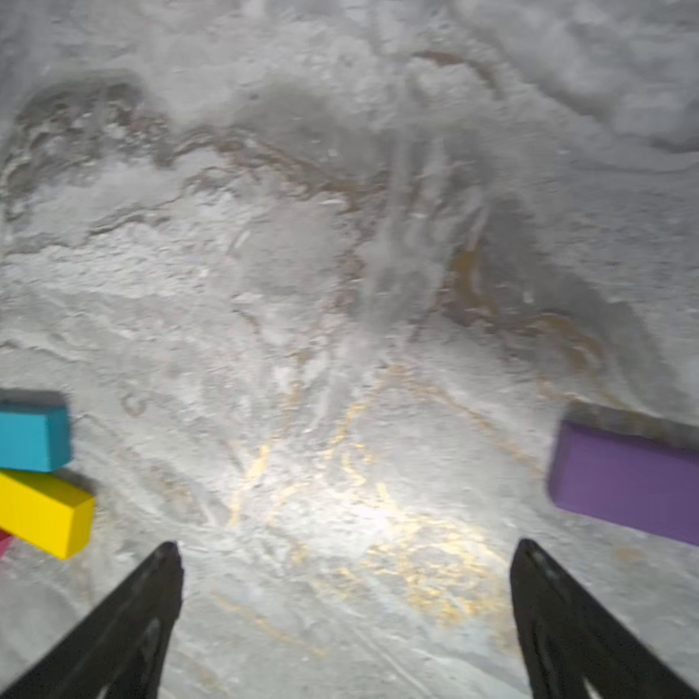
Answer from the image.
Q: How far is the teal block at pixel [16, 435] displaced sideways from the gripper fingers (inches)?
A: 7.1 in to the left
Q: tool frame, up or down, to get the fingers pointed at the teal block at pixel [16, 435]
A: down
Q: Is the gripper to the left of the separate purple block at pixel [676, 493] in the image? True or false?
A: true
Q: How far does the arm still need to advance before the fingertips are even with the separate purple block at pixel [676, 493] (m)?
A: approx. 0.044 m
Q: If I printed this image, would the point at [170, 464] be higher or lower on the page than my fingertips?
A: higher
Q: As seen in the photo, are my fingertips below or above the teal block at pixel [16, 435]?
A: below
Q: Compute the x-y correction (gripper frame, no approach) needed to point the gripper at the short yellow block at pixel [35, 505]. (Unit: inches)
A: 6.7 in to the left, 3.1 in down
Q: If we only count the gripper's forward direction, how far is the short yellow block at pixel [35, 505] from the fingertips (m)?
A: approx. 0.087 m
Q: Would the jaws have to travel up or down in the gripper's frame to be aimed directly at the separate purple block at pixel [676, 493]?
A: down
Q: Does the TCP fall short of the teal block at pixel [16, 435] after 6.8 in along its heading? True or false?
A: false
